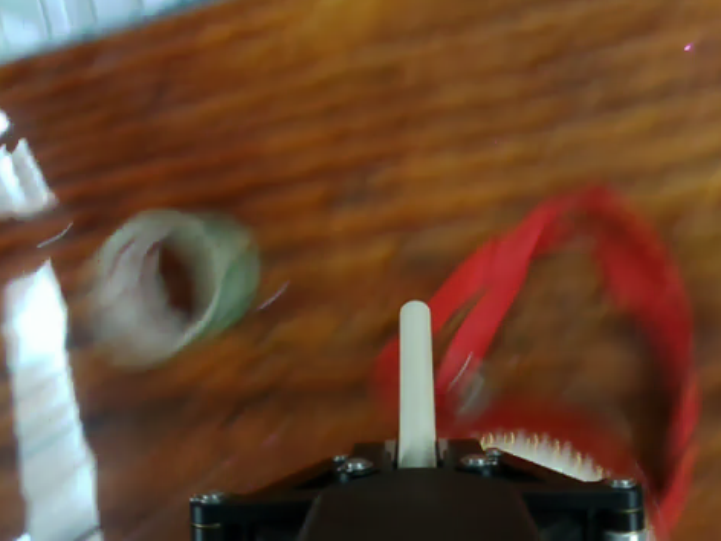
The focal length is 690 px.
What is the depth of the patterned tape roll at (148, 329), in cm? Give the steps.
Real size ~ 12.7 cm
Opposite edges: (95, 316), (250, 237)
Apparent size = sqrt((250 - 95)**2 + (316 - 237)**2) = 174 px
Depth = focal length * real size / apparent size = 690 * 12.7 / 174 = 50.4 cm
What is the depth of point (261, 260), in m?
0.483
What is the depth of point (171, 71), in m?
0.485
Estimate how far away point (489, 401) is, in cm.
47.3
